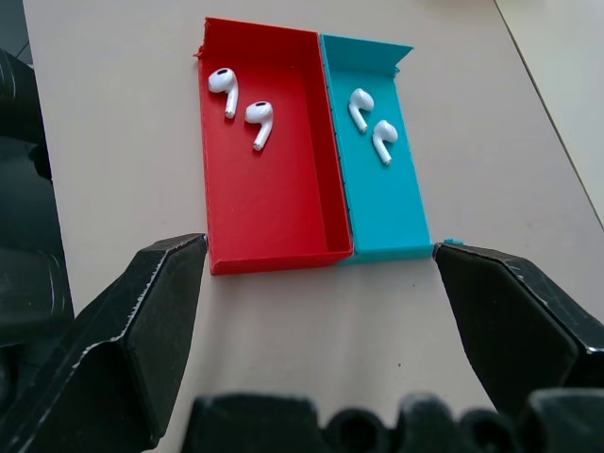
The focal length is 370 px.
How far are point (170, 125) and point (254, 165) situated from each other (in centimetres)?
5.5

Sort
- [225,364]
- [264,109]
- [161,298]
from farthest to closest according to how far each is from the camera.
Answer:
1. [264,109]
2. [225,364]
3. [161,298]

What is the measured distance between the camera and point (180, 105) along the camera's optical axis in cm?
22.9

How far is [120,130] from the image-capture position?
21.3 cm

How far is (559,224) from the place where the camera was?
0.957 ft

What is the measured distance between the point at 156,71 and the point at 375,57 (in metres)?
0.149

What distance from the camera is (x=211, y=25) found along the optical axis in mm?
216

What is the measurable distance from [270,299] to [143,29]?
0.622 feet

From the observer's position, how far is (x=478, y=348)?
82mm

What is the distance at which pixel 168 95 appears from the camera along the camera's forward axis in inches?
8.99

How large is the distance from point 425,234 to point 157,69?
20.2cm

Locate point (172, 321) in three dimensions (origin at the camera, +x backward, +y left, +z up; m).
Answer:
(-0.074, 0.025, -0.019)

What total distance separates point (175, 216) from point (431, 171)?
0.180 m

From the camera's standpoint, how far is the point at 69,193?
0.194 metres

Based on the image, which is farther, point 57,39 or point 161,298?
point 57,39

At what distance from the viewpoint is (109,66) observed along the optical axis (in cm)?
22.3

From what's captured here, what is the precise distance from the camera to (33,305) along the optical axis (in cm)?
37.5

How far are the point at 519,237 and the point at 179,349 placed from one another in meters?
0.273

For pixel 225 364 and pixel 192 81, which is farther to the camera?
pixel 192 81

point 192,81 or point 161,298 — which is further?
point 192,81

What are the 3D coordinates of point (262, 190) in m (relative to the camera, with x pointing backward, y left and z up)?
(-0.224, 0.020, 0.021)

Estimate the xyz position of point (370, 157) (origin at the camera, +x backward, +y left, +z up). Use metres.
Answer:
(-0.256, -0.050, 0.046)

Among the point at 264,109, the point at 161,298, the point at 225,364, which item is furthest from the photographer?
the point at 264,109
